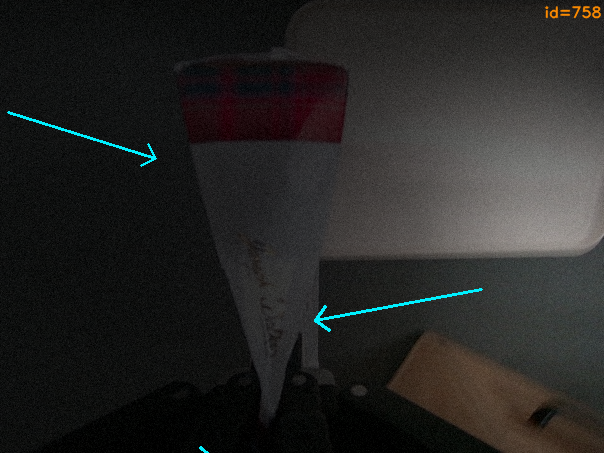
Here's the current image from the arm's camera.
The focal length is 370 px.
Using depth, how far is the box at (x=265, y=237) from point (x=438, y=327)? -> 0.417 meters
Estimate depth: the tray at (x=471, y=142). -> 0.399 meters
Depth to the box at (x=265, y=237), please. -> 0.106 meters
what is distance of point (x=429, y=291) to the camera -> 0.448 meters
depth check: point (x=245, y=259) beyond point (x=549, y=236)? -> no
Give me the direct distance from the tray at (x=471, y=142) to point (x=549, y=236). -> 0.155 meters
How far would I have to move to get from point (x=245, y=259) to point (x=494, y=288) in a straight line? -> 0.432 meters
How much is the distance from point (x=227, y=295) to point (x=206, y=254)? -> 0.057 meters
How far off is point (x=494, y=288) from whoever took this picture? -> 0.452 meters
